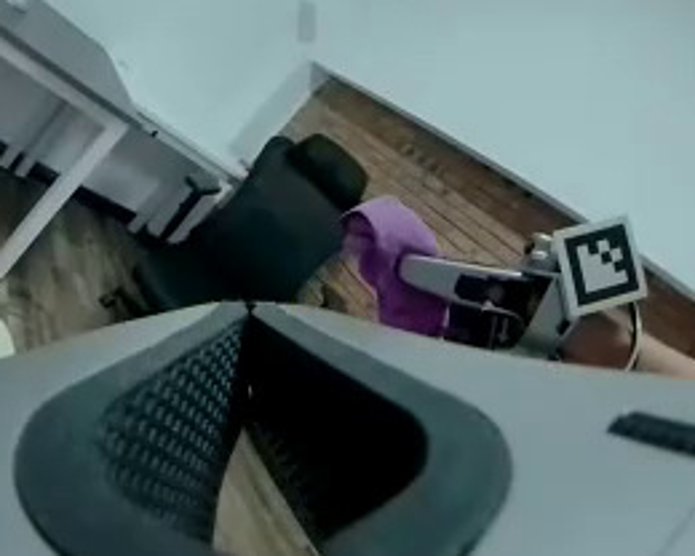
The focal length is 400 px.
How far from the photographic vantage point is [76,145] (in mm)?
1565

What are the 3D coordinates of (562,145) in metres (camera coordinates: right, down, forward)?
(0.755, -0.395, 1.337)

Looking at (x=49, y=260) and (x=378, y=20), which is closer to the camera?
(x=49, y=260)

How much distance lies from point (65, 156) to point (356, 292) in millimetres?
1480

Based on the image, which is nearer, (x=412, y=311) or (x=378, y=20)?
(x=412, y=311)

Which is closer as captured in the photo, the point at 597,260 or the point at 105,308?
the point at 597,260

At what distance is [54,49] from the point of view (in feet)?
2.545

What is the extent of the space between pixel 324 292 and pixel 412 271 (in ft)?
3.244

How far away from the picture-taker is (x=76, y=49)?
37.17 inches

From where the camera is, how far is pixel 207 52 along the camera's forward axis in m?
1.630

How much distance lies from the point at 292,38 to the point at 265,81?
11.03 inches

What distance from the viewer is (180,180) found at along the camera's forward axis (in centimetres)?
204.2

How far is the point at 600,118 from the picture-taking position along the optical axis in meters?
1.284

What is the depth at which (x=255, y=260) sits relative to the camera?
5.027 ft

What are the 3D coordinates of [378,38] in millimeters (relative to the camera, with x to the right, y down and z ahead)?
(202, -1140, 1782)

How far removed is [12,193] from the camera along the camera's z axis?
1.360 m

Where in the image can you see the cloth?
[396,252]

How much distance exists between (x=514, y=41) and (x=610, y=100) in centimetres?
46.2
